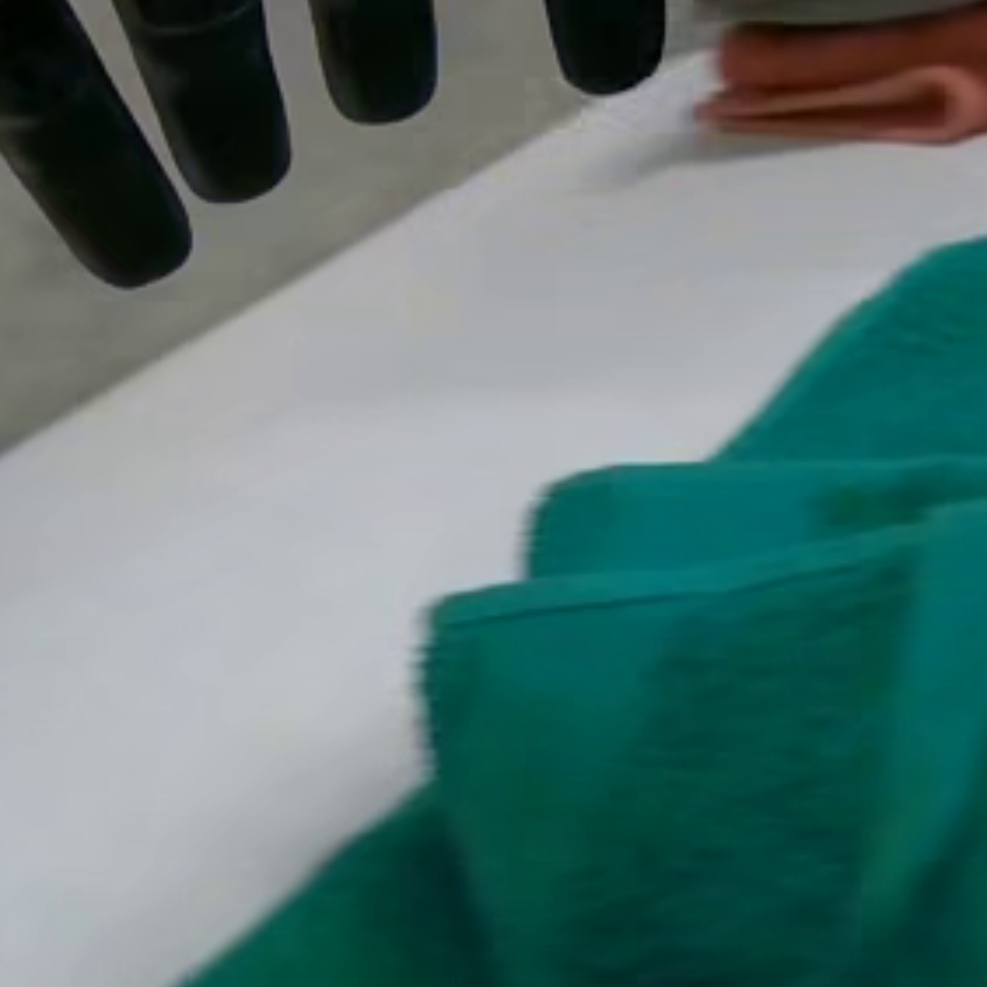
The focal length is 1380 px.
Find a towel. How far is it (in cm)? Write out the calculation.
Location: (974, 71)
Edges: (933, 19), (946, 141)
Size in the image = √((946 − 933)² + (141 − 19)²) = 123 px
Actual size ≈ 4.9 cm
Depth = focal length × actual size ÷ size in the image = 1380 × 4.9 ÷ 123 = 55.0 cm
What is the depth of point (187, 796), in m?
0.33
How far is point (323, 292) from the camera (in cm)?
65.2
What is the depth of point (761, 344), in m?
0.43
